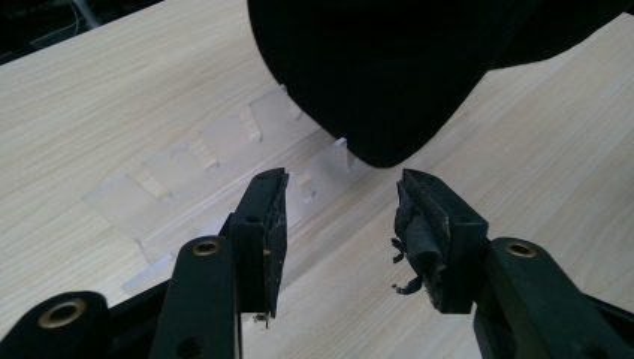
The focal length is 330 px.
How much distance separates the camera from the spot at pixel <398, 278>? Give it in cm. I'd say 22.2 centimeters.
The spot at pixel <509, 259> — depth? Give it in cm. About 6.6 centimeters.
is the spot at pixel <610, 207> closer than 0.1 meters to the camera No
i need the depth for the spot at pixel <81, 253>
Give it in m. Roughly 0.239 meters from the viewpoint.
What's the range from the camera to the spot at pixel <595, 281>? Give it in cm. Somewhere near 21.5 centimeters.
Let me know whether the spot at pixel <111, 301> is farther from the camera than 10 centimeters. Yes
